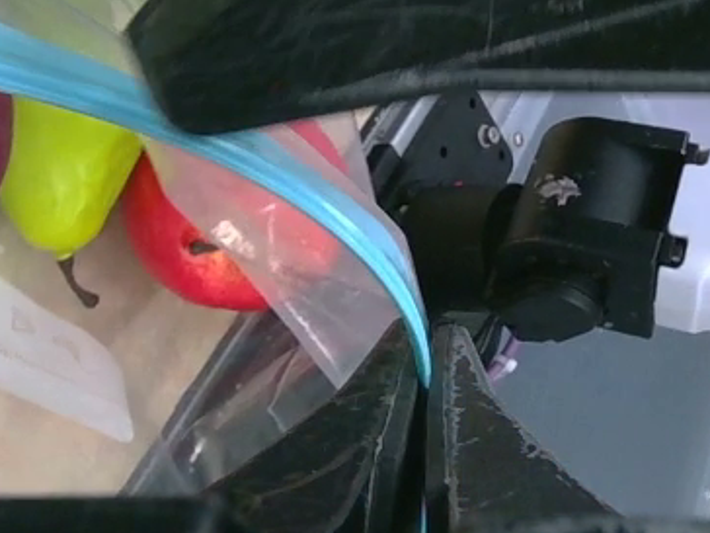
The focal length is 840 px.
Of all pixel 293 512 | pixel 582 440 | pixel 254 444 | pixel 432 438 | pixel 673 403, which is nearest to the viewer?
pixel 293 512

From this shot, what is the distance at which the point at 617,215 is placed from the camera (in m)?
0.320

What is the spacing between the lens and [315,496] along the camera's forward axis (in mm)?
78

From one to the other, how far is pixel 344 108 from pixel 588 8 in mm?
26

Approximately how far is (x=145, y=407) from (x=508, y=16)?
0.923 ft

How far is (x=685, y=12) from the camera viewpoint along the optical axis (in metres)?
0.082

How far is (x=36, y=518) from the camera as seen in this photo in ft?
0.119

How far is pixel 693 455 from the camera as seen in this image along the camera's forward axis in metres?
0.733

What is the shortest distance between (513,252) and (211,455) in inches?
5.71

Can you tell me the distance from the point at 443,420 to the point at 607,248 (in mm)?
233

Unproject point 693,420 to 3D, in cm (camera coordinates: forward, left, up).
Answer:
(73.3, -30.4, -13.9)

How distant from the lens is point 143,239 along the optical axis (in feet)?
0.969

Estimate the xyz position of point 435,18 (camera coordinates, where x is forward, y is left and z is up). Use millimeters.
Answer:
(76, -8, 23)

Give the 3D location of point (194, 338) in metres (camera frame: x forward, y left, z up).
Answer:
(0.349, 0.062, -0.028)

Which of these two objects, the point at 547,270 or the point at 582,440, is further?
the point at 582,440

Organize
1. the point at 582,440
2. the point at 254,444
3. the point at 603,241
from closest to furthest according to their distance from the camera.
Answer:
the point at 603,241 < the point at 254,444 < the point at 582,440

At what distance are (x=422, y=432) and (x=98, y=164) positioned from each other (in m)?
0.189

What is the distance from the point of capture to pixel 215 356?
35.6 cm

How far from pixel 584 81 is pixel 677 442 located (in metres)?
0.690

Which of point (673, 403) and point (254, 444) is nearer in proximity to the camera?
point (254, 444)

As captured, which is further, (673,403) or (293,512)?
(673,403)

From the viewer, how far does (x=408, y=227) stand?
1.317 ft

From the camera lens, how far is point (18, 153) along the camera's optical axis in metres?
0.256
